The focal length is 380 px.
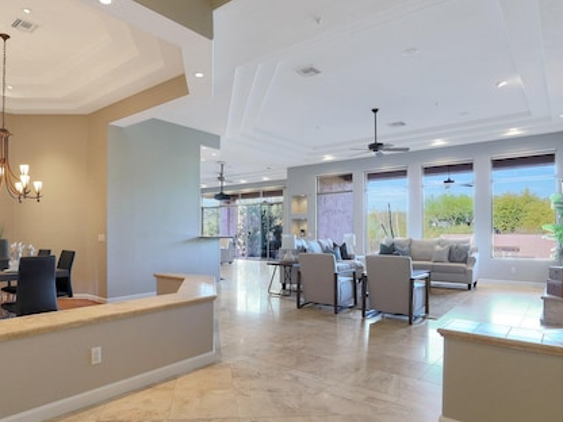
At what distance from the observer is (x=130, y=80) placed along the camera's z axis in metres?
5.35

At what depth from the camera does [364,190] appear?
11728mm

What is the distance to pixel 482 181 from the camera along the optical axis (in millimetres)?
9977

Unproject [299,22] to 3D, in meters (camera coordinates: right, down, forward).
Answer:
(0.14, -1.76, 3.71)

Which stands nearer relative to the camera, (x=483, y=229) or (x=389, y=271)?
(x=389, y=271)

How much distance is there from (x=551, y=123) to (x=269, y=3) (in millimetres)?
7430

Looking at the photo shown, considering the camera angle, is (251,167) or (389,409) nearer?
(389,409)

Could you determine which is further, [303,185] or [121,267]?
[303,185]

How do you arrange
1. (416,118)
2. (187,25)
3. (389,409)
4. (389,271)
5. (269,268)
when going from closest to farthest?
(389,409), (187,25), (389,271), (416,118), (269,268)

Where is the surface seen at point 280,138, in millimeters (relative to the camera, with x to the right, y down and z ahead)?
(-80, -1769, 9534)

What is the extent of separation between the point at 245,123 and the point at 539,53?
4.66 m

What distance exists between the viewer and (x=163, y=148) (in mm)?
7051

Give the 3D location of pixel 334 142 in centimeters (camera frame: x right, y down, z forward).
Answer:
(132, -176, 1032)

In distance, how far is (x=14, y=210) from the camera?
239 inches

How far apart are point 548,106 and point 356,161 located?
5.08m

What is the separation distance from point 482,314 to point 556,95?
11.8ft

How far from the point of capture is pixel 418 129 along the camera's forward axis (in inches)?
360

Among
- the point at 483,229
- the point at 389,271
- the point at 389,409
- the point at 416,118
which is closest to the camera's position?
the point at 389,409

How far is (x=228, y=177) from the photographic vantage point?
47.7 ft

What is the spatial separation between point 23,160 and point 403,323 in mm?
6678

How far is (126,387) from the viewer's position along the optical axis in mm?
2653

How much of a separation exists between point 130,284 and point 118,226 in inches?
41.6

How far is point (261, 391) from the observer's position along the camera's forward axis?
9.36ft
